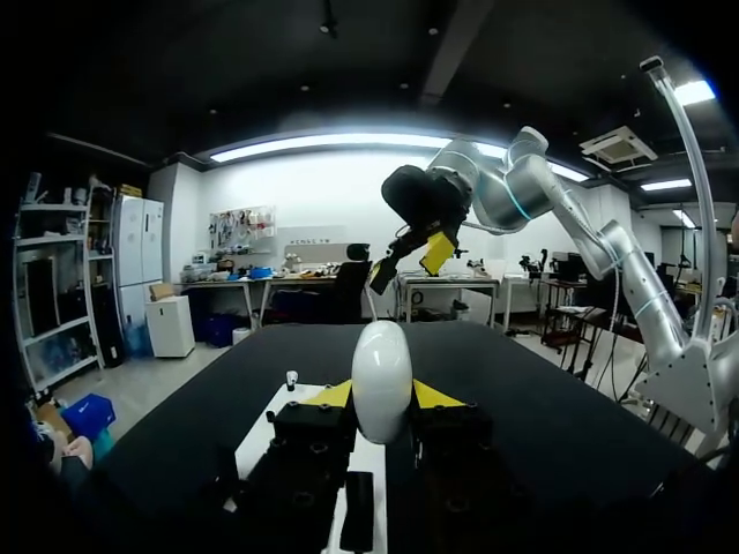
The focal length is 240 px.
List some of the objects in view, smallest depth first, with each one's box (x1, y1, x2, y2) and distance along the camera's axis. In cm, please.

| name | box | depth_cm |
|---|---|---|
| white board | [236, 383, 388, 554] | 20.5 |
| black office chair | [321, 244, 372, 324] | 215.0 |
| blue plastic bin | [249, 267, 273, 279] | 261.8 |
| tool pegboard | [208, 205, 276, 254] | 292.3 |

